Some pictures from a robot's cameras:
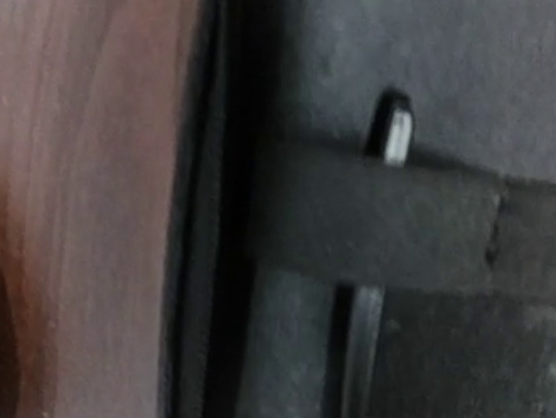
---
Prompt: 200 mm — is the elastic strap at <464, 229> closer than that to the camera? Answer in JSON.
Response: {"estimate": true}

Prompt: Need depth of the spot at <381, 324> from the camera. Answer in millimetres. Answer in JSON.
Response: {"estimate_mm": 104}

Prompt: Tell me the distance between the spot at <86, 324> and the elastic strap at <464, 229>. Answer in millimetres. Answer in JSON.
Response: {"estimate_mm": 103}

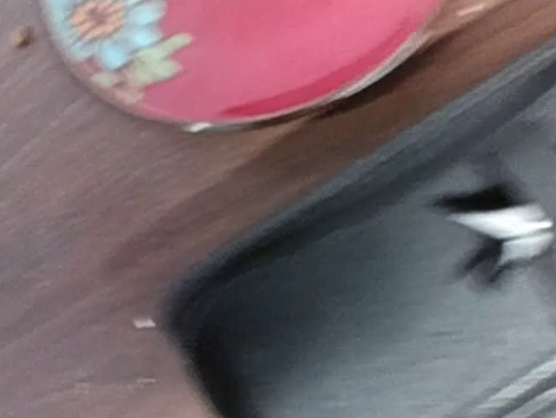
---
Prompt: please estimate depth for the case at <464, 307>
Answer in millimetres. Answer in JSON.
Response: {"estimate_mm": 156}

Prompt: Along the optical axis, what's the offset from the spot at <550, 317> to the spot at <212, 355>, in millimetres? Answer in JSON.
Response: {"estimate_mm": 24}

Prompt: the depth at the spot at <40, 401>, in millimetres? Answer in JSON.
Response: {"estimate_mm": 207}

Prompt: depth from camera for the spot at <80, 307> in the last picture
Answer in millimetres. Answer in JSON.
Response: {"estimate_mm": 205}

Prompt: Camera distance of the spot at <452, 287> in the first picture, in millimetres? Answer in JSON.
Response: {"estimate_mm": 93}

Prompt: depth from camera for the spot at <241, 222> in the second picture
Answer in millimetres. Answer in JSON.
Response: {"estimate_mm": 194}

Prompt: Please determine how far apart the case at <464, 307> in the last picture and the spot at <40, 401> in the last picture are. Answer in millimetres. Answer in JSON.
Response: {"estimate_mm": 166}

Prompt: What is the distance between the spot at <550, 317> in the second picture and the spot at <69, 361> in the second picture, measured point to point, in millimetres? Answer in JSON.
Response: {"estimate_mm": 172}

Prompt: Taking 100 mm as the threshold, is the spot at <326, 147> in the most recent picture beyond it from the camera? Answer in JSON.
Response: {"estimate": true}

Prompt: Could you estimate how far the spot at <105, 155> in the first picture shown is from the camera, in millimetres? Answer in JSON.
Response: {"estimate_mm": 131}

